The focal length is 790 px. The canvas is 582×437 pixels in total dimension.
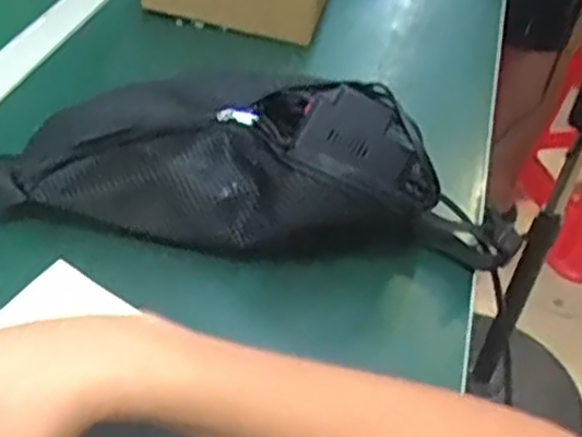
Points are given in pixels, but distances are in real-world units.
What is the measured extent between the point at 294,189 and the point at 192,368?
199mm

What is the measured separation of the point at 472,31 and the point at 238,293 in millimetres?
442

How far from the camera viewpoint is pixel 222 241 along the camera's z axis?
523 millimetres

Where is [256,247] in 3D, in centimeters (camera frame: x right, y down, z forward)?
(-2.3, 1.9, 52.9)

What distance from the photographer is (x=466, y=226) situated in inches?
22.50

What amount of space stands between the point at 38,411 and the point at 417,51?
0.69 m

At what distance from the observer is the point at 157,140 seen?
1.725ft

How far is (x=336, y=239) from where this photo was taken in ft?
1.73

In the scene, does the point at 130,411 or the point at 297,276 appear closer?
the point at 130,411

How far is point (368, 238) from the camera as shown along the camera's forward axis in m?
0.53

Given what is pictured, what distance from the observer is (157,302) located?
0.54m

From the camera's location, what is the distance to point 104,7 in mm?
737

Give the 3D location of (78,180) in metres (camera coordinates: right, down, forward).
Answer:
(-0.140, -0.025, 0.516)

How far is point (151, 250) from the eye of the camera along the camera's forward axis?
526 millimetres

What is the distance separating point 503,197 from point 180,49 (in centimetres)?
137.7

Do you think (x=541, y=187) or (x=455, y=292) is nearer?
(x=455, y=292)

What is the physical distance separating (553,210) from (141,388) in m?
0.96

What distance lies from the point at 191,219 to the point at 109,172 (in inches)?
2.50

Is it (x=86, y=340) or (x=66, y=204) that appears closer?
(x=86, y=340)

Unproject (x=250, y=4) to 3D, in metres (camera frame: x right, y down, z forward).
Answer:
(-0.038, -0.199, 0.740)

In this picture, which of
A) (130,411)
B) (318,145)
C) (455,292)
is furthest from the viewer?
(455,292)

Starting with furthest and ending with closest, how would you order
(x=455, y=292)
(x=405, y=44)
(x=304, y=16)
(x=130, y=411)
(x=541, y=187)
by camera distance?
(x=541, y=187) > (x=405, y=44) > (x=304, y=16) > (x=455, y=292) > (x=130, y=411)

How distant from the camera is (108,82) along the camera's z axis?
72.8cm
